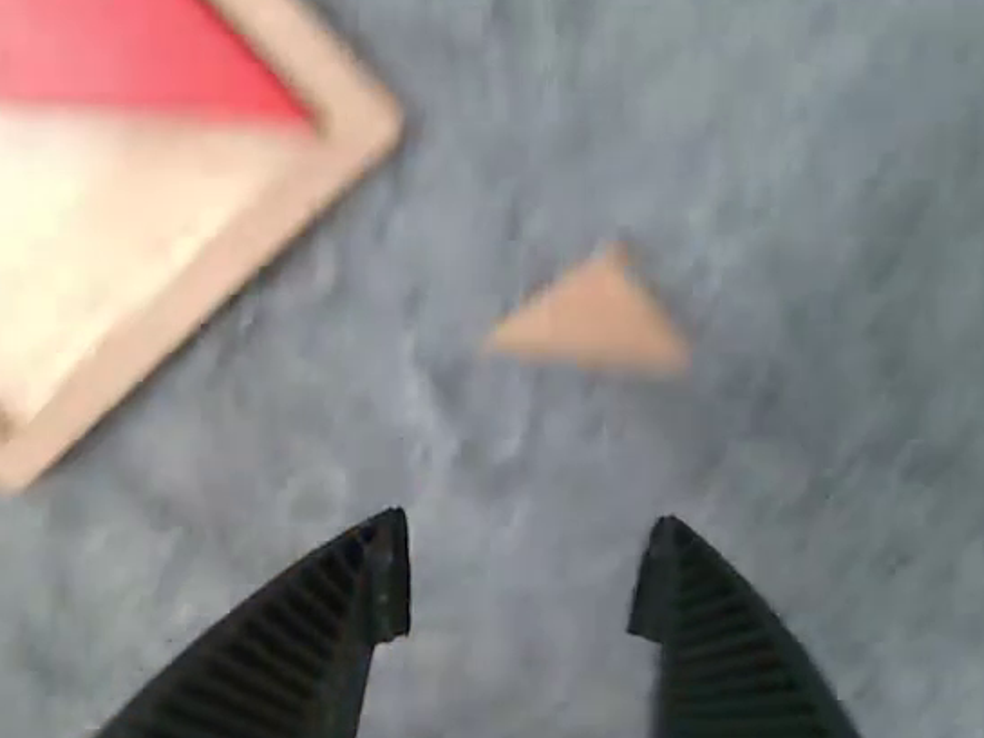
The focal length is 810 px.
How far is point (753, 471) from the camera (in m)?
0.202
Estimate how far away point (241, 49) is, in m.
0.153
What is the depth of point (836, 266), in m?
0.185
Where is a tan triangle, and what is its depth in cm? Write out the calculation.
Location: (592, 319)
Opposite edges: (585, 365), (601, 245)
Apparent size = √((601 − 585)² + (365 − 245)²) = 121 px
True size ≈ 2.7 cm
Depth = focal length × true size ÷ apparent size = 810 × 2.7 ÷ 121 = 18.1 cm
